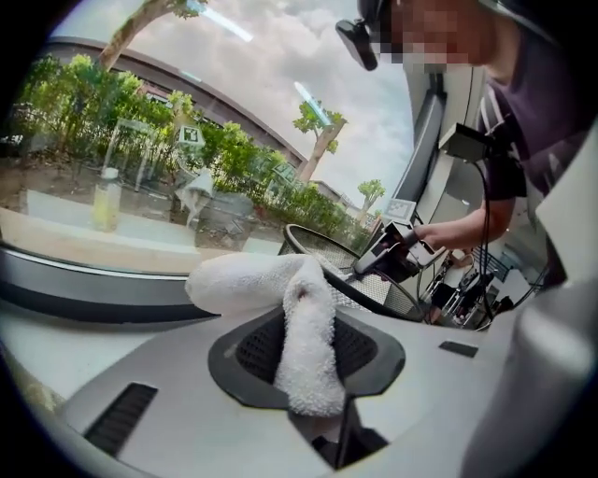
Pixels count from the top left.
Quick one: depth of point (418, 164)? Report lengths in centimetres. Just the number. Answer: 81.7
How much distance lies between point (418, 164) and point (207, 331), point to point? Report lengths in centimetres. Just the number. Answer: 135.1
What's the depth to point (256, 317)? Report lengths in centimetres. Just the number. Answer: 8.5
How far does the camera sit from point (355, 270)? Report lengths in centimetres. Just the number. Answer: 28.7
